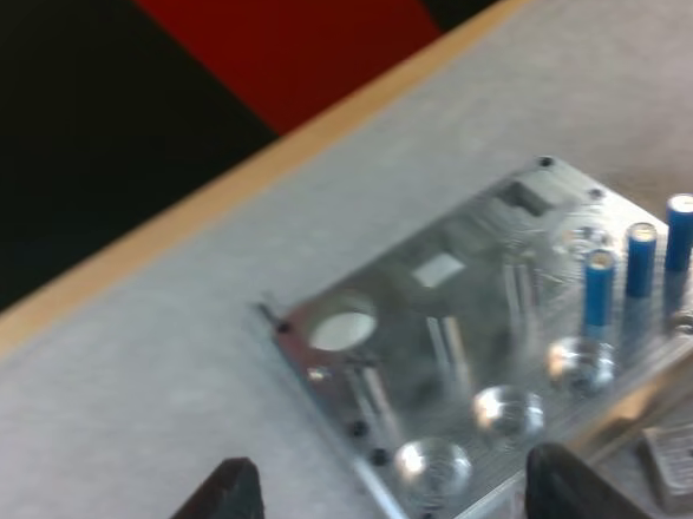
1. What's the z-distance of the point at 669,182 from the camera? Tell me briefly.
Approximately 0.548m.
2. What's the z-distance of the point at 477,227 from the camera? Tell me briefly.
Approximately 0.487m.
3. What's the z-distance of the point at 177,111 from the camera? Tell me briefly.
Approximately 0.973m.
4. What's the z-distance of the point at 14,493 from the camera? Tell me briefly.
Approximately 0.508m.
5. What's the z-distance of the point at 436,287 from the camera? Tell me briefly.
Approximately 0.461m.
